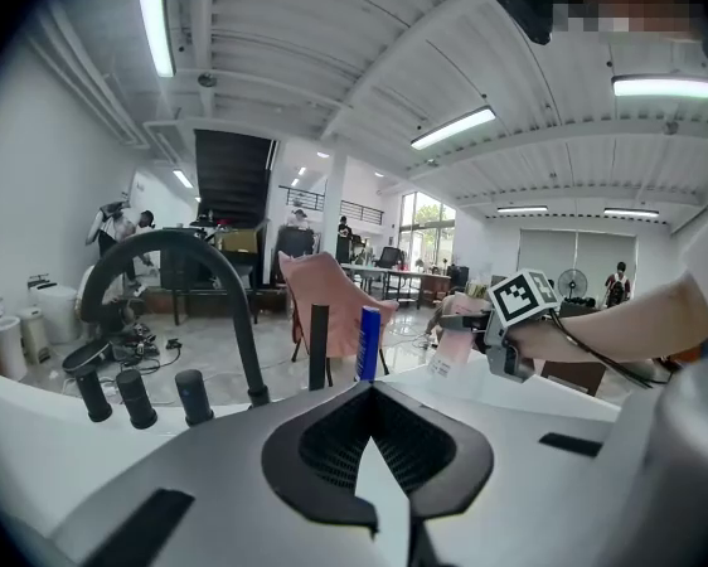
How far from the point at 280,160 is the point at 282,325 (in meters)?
2.727

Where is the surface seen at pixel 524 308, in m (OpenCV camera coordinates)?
(0.229, 0.033, 0.200)

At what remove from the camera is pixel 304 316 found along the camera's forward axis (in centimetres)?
107.8

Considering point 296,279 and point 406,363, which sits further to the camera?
point 406,363

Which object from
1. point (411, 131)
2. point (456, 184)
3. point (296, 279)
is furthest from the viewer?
point (456, 184)

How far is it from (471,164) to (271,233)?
379.1 centimetres

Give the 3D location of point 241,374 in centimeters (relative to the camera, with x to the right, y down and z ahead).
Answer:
(-82.9, 66.2, 120.8)

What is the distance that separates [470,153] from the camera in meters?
2.330

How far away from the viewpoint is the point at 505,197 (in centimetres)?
340.4

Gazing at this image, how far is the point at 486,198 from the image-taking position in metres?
3.785

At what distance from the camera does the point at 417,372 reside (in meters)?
0.520

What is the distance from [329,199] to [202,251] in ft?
9.886

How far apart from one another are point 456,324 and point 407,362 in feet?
5.213

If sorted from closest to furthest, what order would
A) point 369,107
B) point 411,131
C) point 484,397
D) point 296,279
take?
1. point 484,397
2. point 296,279
3. point 369,107
4. point 411,131

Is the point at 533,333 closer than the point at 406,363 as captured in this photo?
Yes

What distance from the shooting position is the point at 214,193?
3.055 metres

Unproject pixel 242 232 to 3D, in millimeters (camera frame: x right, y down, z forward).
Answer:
(-1517, -690, 2359)

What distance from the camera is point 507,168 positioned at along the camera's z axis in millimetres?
2567

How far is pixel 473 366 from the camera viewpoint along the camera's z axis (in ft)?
1.794

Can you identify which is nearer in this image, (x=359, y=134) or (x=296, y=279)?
(x=296, y=279)

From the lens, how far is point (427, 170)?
3.144 m

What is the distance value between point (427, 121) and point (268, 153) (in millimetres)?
2677

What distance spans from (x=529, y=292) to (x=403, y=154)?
3801 millimetres
